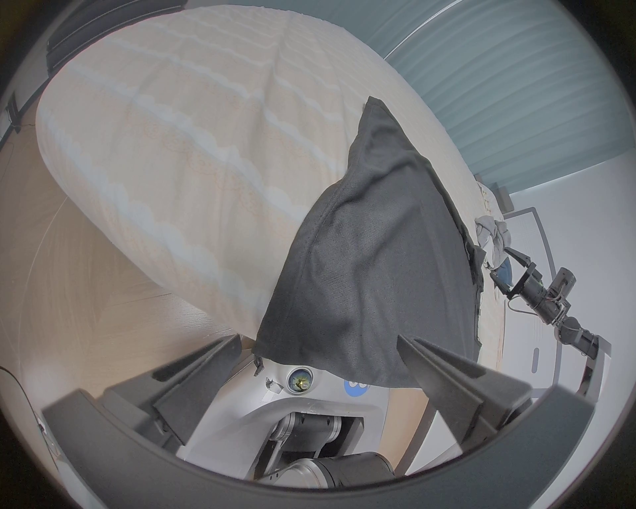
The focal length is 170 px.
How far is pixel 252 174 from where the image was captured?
12.4 centimetres

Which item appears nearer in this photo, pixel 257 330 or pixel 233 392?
pixel 257 330

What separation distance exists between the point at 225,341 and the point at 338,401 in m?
0.358

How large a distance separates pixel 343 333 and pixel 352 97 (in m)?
0.360

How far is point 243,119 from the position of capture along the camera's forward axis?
12.5cm

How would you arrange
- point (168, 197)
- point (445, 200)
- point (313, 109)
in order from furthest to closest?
point (445, 200), point (313, 109), point (168, 197)

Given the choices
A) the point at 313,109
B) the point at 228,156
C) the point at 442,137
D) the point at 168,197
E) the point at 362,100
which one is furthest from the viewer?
the point at 442,137

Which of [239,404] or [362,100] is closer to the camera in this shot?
[239,404]

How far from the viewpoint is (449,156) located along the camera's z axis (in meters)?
0.579

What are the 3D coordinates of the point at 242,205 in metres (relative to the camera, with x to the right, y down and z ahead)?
(-0.054, -0.036, 0.117)

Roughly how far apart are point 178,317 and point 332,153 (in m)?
0.526

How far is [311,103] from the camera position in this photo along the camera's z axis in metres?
0.175

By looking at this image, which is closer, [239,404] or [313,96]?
[313,96]

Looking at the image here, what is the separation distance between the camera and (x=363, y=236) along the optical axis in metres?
0.162

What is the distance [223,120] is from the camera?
0.115 m

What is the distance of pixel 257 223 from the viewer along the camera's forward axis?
4.81 inches

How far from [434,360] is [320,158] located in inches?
7.31

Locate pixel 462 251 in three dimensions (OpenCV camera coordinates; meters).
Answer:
(0.355, -0.007, 0.345)

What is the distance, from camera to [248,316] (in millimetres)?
120

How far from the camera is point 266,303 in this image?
0.121m

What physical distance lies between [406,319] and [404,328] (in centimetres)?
1.1

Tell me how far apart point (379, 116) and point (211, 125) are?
0.871 feet

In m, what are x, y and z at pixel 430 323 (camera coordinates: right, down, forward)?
(0.167, 0.103, 0.216)
